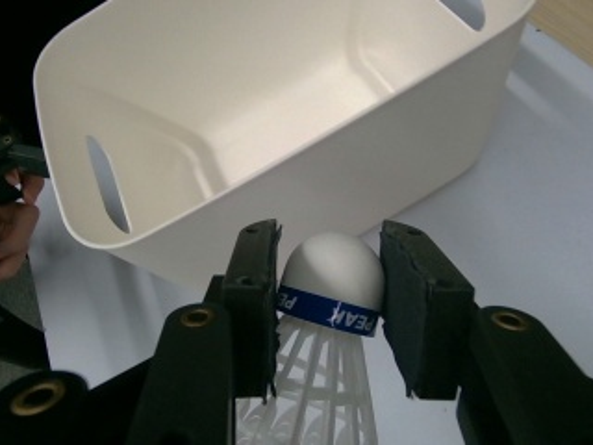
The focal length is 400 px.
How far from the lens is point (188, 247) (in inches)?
8.06

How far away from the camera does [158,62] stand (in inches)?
12.02

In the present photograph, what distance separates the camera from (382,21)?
34.5cm

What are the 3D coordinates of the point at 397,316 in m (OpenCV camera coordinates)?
(0.021, 0.020, 0.085)

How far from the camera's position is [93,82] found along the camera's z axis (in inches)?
11.25

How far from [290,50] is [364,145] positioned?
0.648ft

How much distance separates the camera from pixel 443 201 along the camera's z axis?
306mm

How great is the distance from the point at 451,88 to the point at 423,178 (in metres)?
0.08

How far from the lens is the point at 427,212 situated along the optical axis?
1.002ft

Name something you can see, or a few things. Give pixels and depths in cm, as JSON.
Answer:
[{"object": "white shuttlecock", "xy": [328, 279], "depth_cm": 8.6}]

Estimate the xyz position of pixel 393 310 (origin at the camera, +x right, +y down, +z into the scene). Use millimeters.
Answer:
(21, 19, 88)

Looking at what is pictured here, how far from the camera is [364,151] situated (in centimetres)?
20.5

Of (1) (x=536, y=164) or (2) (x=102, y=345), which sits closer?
(1) (x=536, y=164)

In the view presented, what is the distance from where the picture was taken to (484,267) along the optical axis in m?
0.28

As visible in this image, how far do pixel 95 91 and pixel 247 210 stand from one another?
176mm

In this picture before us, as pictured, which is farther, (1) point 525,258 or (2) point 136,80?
(2) point 136,80

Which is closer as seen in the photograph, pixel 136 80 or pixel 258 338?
pixel 258 338

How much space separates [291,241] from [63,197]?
129 millimetres
